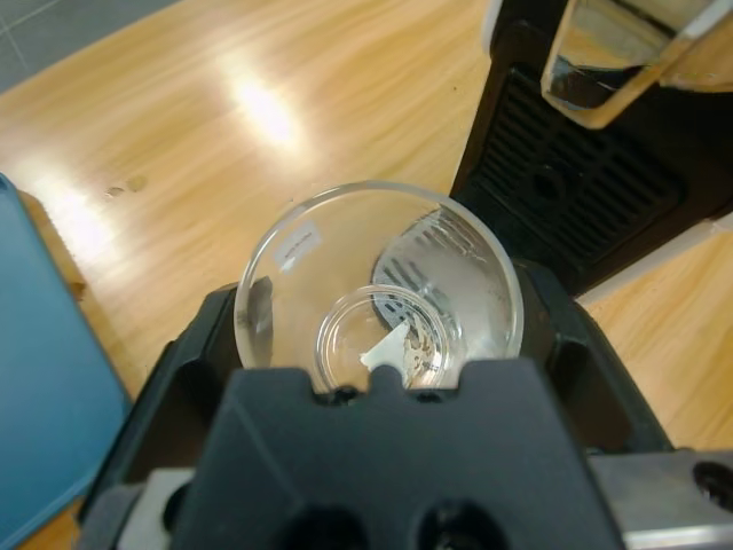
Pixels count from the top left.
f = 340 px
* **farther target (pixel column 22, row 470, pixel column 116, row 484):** pixel column 22, row 470
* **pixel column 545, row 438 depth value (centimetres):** 5
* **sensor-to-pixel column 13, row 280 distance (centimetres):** 20
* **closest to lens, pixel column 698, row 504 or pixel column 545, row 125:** pixel column 698, row 504
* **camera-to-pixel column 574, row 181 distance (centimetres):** 12
